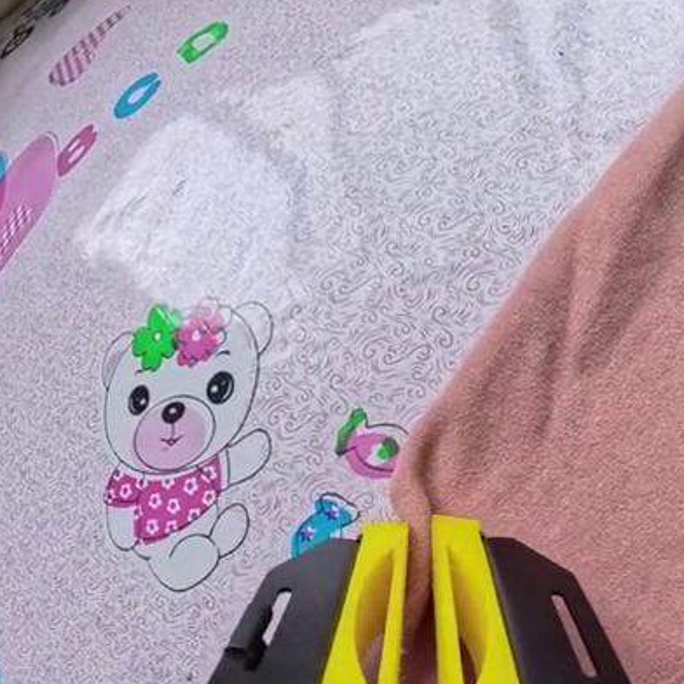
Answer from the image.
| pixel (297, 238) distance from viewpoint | 9.3 in. |
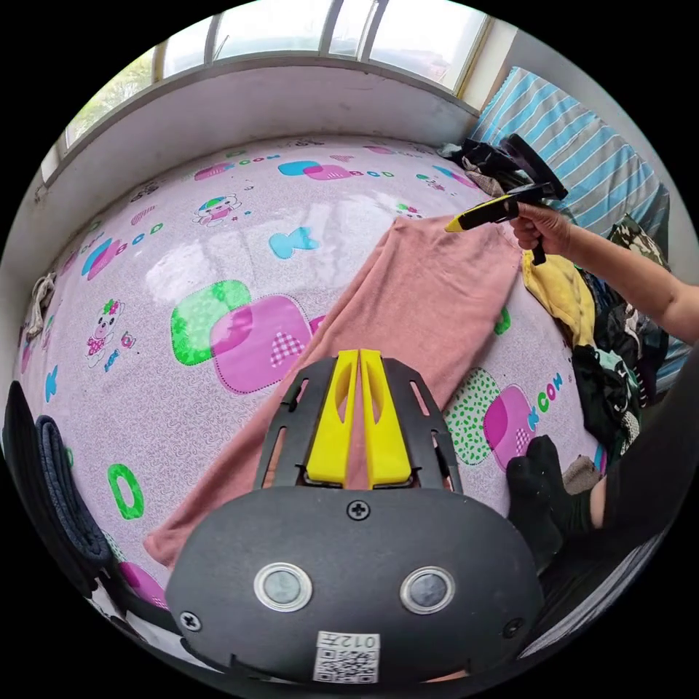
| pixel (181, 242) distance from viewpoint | 11.5 in. |
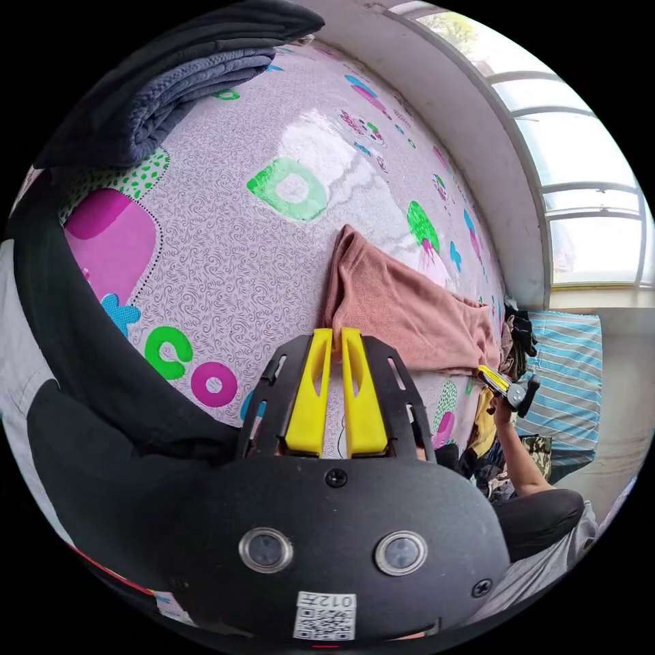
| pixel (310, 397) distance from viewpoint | 3.1 in. |
